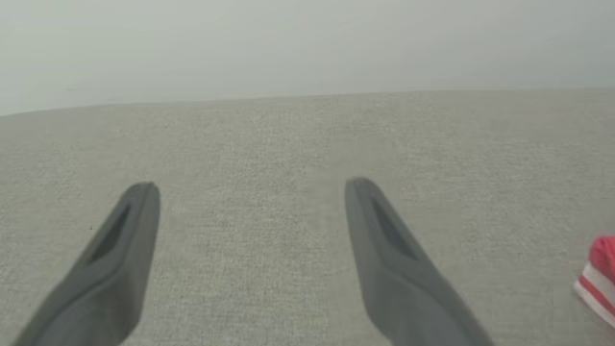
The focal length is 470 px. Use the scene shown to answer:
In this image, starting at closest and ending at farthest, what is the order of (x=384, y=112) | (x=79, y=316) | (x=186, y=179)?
(x=79, y=316) → (x=186, y=179) → (x=384, y=112)

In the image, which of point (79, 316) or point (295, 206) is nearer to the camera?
point (79, 316)

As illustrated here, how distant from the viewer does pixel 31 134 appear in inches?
16.67

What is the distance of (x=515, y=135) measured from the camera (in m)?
0.368

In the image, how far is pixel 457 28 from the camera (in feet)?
2.048

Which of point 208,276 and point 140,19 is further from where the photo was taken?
point 140,19

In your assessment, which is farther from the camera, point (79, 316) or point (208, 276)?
point (208, 276)

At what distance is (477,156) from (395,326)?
28.4 cm

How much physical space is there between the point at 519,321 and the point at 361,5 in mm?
484

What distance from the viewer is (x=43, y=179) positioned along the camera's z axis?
0.349 meters

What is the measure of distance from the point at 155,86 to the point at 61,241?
45.5 centimetres

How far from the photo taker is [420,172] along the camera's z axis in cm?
32.8

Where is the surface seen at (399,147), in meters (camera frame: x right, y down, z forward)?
(0.069, -0.020, 0.360)

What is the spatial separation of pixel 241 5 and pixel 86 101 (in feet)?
0.986

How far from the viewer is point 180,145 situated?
1.259ft

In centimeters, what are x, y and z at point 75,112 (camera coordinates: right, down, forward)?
(-23.9, -6.2, 46.5)

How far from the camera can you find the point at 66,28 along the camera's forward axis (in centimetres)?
64.9

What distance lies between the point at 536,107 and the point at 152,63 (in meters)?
0.510

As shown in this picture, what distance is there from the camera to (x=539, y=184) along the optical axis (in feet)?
1.022

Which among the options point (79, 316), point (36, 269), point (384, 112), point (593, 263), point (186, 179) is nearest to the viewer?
point (79, 316)

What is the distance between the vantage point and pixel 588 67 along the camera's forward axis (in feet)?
2.125

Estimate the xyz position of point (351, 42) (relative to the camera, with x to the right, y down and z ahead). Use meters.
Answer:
(0.060, -0.179, 0.643)

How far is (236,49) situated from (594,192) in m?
0.487
